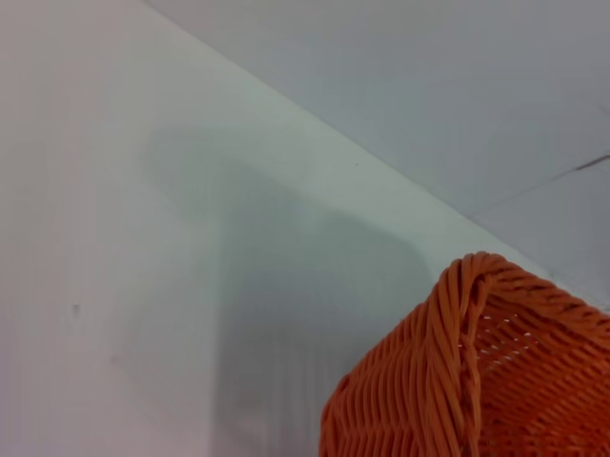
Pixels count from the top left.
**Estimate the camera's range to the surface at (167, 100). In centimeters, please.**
33.3

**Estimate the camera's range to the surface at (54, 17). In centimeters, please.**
29.7

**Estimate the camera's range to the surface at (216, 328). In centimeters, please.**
29.0

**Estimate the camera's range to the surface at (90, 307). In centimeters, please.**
24.5

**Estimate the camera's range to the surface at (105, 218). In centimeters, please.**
26.8

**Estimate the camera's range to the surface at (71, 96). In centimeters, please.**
28.4

